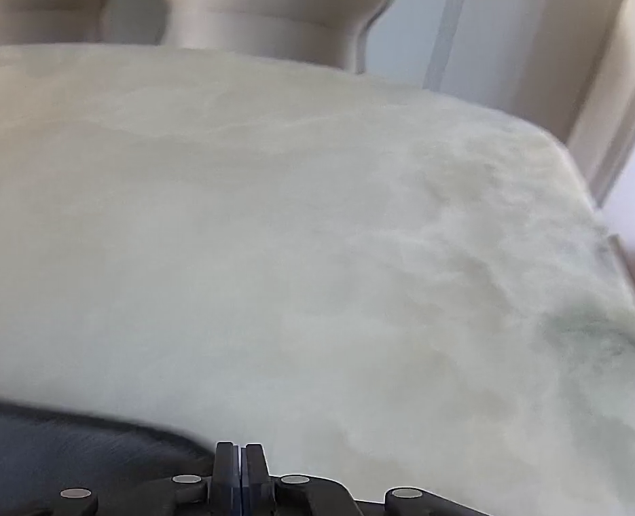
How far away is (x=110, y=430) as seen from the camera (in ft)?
0.531

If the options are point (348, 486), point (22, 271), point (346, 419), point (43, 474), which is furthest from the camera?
point (22, 271)

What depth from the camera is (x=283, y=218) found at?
10.72 inches

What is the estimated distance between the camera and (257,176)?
11.71 inches

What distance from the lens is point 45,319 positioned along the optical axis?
7.78 inches

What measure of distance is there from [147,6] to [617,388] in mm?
1020

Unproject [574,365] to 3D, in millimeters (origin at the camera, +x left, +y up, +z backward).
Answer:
(-134, -49, -235)

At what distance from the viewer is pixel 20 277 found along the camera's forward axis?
21.2 cm

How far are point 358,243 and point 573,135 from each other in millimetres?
1152

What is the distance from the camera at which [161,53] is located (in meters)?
0.425

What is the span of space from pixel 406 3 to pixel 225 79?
0.819 meters

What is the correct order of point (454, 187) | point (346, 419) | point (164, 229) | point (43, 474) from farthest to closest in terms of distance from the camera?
1. point (454, 187)
2. point (164, 229)
3. point (346, 419)
4. point (43, 474)

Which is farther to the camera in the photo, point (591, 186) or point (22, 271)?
point (591, 186)

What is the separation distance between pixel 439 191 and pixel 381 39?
910 mm

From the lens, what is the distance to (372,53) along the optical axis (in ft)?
3.689

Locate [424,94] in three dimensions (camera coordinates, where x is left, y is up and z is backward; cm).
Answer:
(-9.9, 14.9, -43.9)

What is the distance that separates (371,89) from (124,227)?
0.264m

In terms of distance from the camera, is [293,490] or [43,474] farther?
[43,474]

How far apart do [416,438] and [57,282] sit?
173mm

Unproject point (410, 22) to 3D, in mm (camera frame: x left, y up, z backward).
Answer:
(-225, 539, -1063)

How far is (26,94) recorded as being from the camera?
34.9cm

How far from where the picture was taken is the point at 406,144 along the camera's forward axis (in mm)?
360

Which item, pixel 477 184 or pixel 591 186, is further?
pixel 591 186
